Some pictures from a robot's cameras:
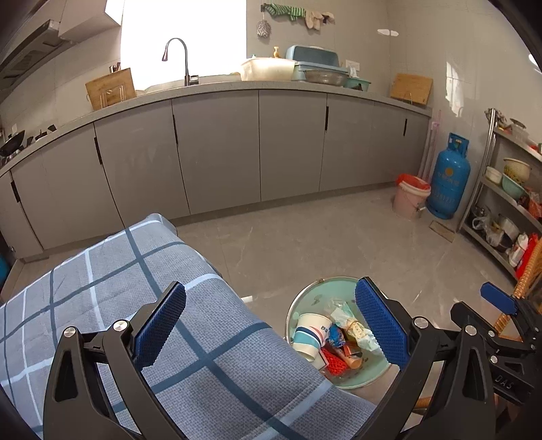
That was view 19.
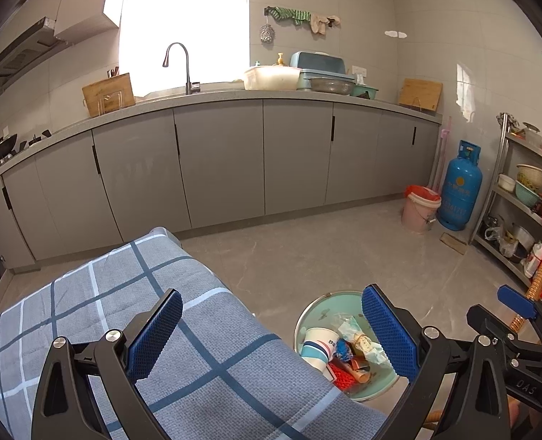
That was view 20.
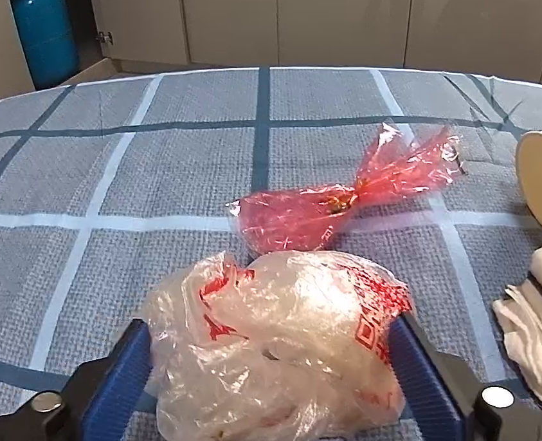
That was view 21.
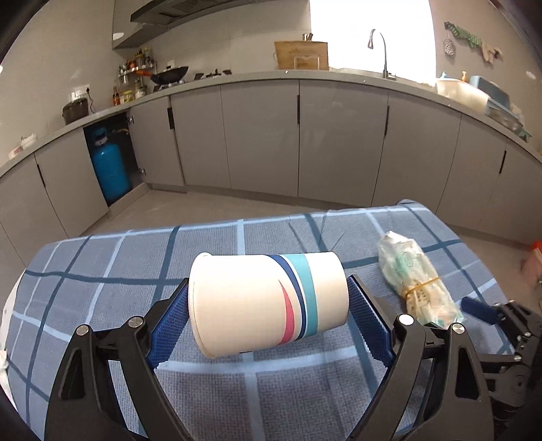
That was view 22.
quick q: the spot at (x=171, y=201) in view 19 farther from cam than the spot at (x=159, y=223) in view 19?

yes

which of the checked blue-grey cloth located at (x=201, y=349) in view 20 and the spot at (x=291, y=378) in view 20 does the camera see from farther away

That's the checked blue-grey cloth located at (x=201, y=349) in view 20.

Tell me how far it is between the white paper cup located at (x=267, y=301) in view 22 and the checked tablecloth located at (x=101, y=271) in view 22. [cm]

Looks like 29.2 cm.

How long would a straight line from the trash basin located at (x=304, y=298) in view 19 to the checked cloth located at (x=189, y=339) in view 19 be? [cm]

Straight line: 23.3 cm.

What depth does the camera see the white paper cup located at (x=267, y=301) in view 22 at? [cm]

Roughly 9.6 cm.

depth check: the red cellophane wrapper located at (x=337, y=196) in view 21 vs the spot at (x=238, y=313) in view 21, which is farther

I think the red cellophane wrapper located at (x=337, y=196) in view 21.

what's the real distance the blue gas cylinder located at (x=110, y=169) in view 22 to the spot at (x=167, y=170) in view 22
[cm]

approx 50.0 cm

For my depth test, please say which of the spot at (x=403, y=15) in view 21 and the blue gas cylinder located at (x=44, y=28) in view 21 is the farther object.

It would be the blue gas cylinder located at (x=44, y=28) in view 21.

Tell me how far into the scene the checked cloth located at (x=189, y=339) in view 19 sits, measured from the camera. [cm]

I'd say 20.4 cm.

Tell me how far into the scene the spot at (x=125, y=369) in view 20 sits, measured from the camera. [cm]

The camera is 4.7 cm from the spot at (x=125, y=369) in view 20.

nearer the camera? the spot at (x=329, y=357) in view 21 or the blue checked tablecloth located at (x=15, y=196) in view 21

Should be the spot at (x=329, y=357) in view 21.

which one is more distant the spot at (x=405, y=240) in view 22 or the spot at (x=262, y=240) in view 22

The spot at (x=262, y=240) in view 22 is more distant.

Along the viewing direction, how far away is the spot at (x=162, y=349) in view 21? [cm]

Roughly 10.6 cm.

